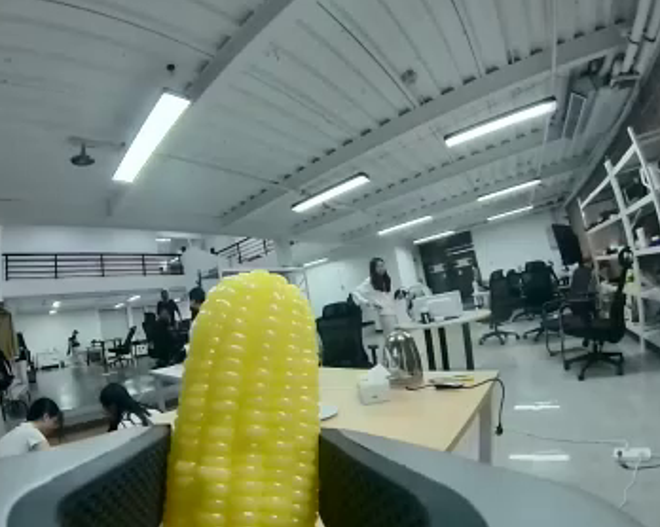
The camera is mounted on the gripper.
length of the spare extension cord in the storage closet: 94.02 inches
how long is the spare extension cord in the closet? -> the spare extension cord is 94.02 inches long.
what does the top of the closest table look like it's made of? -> it looks like light-coloured wood or a wood laminate.
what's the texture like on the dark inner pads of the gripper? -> a fine bumpy grid
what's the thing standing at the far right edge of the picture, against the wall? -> it's a white metal shelving rack with stuff on it.
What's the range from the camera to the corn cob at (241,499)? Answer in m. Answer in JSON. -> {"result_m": 0.06}
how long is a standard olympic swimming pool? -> an olympic swimming pool is 50 metres long.
